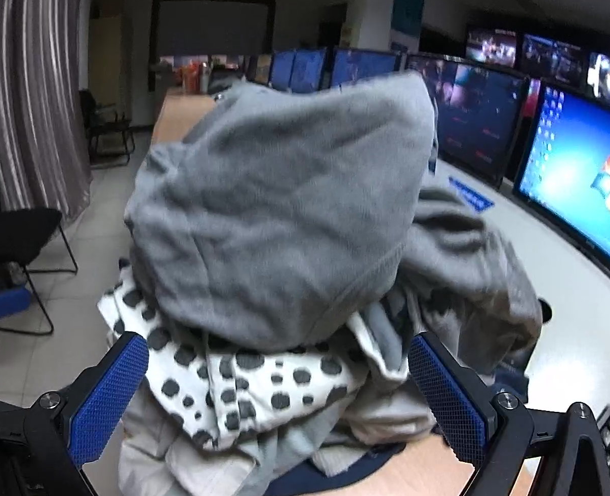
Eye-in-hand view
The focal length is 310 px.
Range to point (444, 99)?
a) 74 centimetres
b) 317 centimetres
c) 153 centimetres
a

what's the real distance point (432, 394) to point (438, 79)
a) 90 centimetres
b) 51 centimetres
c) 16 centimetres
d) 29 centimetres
a

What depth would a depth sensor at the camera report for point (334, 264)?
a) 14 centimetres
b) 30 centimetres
a

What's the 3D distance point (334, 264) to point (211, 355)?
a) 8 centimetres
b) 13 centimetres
a

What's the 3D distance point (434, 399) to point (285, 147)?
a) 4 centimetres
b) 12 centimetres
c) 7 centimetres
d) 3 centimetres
b

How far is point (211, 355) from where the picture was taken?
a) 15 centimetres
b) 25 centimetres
a

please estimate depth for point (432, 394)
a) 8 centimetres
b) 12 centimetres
a

